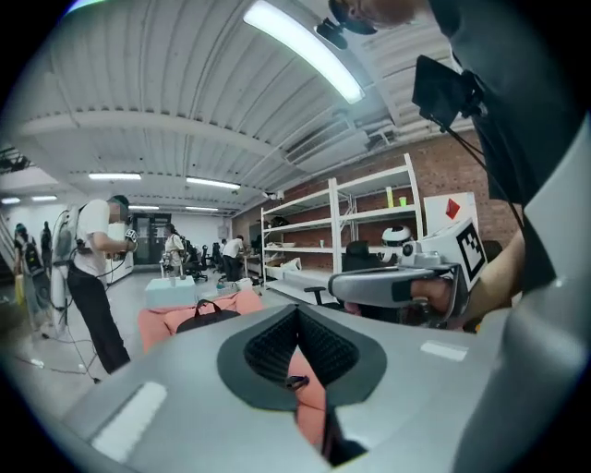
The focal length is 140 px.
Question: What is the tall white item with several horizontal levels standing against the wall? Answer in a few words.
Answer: A shelving unit

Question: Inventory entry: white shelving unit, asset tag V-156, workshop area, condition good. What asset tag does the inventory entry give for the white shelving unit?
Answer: The asset tag given for the white shelving unit is V-156.

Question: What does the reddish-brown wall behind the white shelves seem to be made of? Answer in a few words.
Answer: Brick

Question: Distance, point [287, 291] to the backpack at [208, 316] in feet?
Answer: 8.0

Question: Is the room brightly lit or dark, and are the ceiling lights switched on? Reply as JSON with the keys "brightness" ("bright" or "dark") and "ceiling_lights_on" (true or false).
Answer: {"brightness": "bright", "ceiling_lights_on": true}

